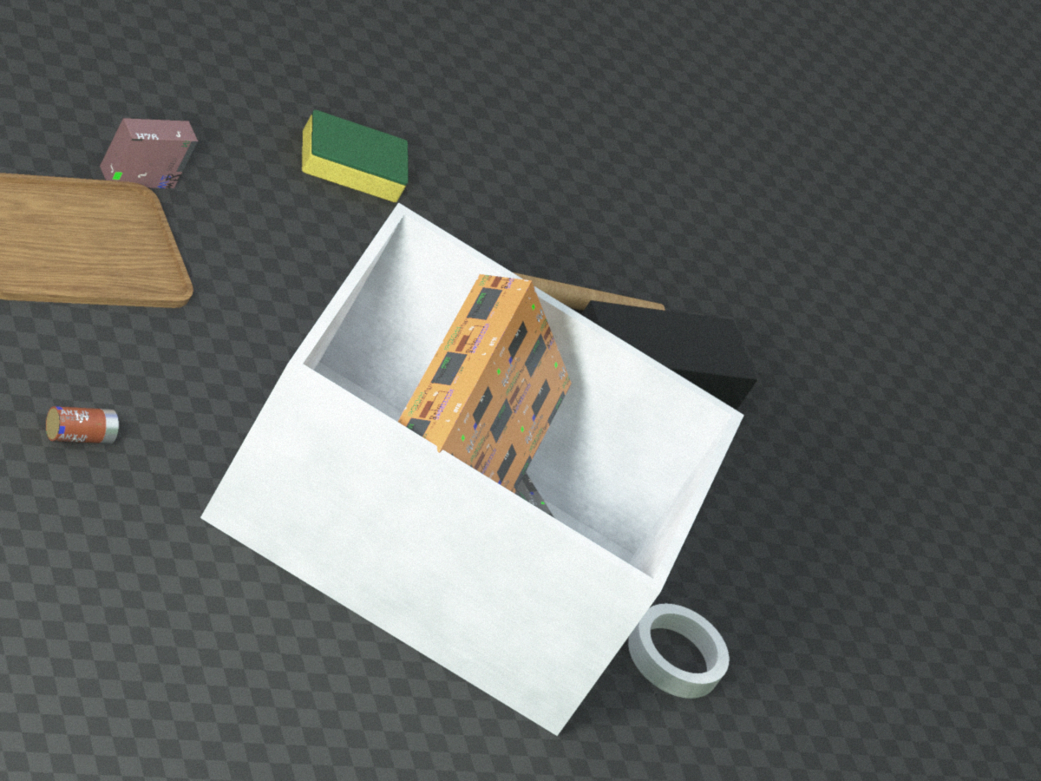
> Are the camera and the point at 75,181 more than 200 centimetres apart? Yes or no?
yes
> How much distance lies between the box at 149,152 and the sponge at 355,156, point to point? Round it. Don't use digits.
twenty-seven centimetres
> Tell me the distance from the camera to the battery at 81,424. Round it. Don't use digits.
three hundred fourteen centimetres
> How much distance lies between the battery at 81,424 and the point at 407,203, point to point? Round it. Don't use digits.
sixty-three centimetres
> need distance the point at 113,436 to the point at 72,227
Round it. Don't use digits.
thirty centimetres
